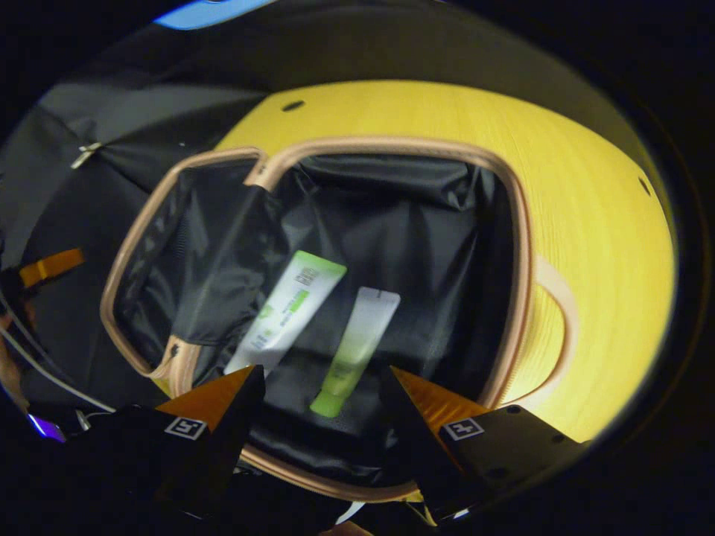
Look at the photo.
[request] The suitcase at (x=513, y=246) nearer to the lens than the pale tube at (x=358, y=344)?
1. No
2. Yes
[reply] 2.
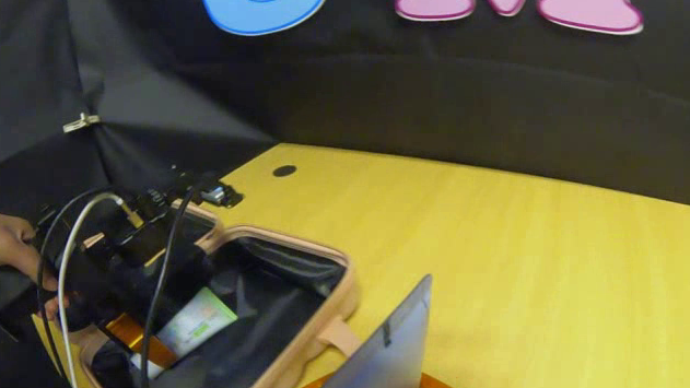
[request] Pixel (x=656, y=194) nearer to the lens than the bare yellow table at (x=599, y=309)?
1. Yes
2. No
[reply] 2.
